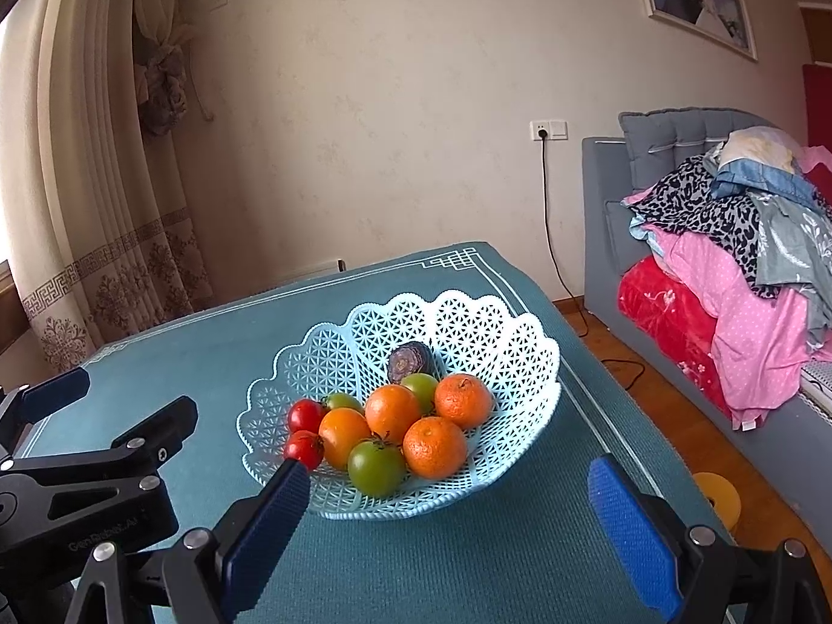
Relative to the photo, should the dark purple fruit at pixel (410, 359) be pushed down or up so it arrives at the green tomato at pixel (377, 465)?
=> down
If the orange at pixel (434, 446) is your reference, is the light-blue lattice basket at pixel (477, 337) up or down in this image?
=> up
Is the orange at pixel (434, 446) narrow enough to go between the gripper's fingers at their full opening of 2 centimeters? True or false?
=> false
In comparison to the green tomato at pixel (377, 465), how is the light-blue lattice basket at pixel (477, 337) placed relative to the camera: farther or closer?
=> farther
